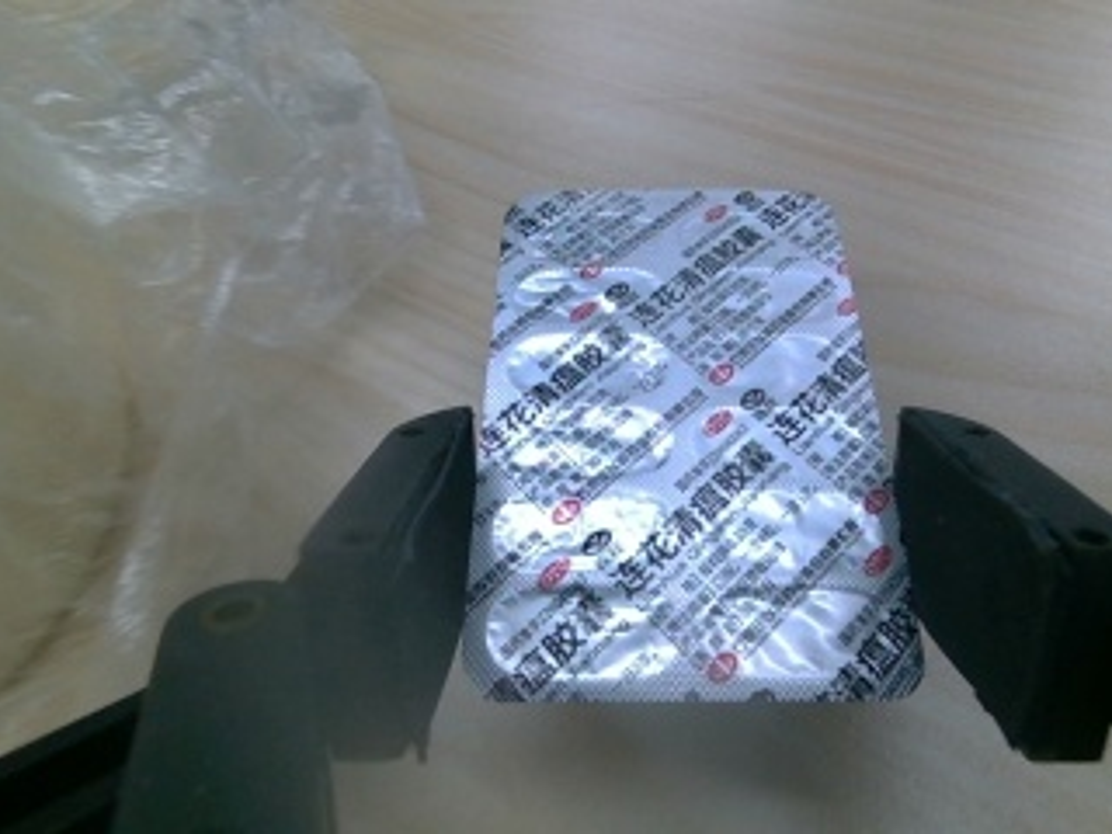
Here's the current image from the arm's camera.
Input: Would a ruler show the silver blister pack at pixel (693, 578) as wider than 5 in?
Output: No
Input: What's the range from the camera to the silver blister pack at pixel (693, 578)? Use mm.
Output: Roughly 84 mm
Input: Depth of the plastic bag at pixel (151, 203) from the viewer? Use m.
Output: Roughly 0.133 m
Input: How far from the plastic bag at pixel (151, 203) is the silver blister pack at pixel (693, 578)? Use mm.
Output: Roughly 117 mm
